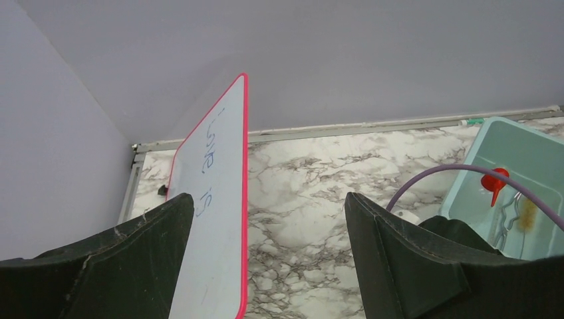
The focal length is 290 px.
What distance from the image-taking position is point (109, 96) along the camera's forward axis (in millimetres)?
630

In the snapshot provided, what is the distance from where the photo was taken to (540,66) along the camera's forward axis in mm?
655

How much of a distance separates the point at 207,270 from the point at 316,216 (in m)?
0.295

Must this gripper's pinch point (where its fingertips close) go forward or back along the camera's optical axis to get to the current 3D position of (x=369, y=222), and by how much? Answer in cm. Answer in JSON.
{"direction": "back", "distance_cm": 3.8}

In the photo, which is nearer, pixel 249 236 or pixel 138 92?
pixel 249 236

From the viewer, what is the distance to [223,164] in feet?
1.481

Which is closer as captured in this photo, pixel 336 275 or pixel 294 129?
pixel 336 275

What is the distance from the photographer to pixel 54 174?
0.497 meters

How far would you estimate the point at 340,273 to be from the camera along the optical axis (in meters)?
0.541

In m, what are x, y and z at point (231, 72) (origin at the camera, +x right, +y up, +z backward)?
(-0.111, 0.191, -0.603)

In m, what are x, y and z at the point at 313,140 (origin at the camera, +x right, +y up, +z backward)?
(0.073, 0.056, -0.731)

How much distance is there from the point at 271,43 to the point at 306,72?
105 millimetres

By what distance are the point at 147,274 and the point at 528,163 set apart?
0.721 meters

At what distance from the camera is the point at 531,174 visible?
58.4 centimetres

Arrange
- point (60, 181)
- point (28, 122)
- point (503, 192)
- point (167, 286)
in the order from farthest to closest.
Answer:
point (503, 192)
point (60, 181)
point (28, 122)
point (167, 286)

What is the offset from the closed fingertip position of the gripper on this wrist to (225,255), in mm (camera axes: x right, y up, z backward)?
(-65, -93, -197)

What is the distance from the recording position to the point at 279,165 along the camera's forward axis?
2.266 feet

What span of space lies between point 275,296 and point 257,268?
0.205ft

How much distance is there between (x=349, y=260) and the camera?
55.3 centimetres

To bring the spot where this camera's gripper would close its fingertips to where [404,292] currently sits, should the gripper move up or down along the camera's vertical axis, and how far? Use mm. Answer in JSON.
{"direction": "down", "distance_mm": 18}

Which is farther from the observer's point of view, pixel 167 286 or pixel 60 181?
pixel 60 181

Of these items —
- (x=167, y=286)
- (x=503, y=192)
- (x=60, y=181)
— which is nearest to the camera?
(x=167, y=286)

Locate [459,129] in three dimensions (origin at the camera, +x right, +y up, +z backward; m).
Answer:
(0.450, 0.085, -0.733)

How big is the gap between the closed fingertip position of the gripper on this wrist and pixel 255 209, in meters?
0.486

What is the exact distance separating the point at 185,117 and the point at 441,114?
0.661 meters

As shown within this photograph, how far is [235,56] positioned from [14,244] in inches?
18.53

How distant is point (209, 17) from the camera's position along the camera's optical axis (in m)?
0.505
